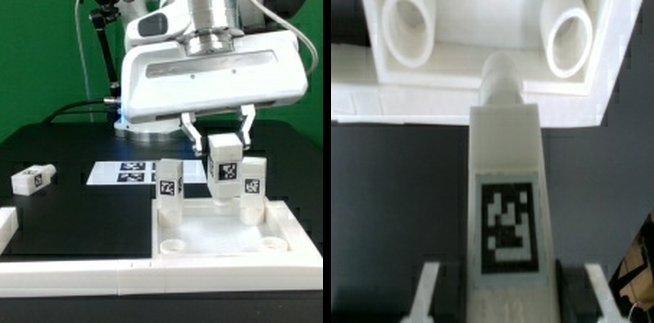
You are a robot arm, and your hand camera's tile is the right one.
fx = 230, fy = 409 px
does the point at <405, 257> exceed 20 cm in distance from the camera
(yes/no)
yes
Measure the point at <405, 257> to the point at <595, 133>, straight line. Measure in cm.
26.8 cm
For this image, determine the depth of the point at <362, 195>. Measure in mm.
265 mm
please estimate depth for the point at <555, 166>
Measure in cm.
27.2 cm
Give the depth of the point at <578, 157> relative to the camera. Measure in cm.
26.9 cm
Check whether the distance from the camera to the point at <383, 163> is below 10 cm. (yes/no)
no
